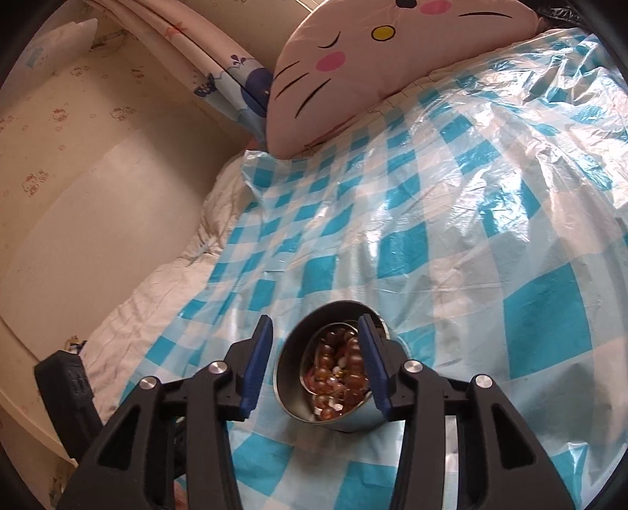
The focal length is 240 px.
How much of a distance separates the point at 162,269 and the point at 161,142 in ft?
2.046

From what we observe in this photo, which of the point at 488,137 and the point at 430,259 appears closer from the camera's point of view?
the point at 430,259

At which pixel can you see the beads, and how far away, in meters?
(338,369), 0.172 meters

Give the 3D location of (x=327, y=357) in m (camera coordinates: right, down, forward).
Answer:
(0.009, 0.075, 0.181)

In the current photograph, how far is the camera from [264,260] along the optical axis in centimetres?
45.2

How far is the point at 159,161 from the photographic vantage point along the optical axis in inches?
31.27

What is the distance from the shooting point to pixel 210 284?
0.493 m

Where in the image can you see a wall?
[79,157]

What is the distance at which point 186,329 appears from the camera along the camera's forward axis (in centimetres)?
38.7

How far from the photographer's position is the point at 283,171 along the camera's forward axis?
714 mm

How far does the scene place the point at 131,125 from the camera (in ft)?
2.310

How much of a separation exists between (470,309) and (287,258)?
0.959ft

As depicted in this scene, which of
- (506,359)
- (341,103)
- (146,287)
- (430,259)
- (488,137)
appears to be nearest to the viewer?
(506,359)

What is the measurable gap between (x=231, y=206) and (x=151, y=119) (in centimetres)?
71.5

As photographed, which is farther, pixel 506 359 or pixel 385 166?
pixel 385 166

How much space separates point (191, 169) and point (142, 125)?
351 mm

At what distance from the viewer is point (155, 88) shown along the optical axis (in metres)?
0.804

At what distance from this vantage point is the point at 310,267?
31.1cm

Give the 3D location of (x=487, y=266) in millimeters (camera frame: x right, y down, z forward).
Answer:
(127, 2, 145)
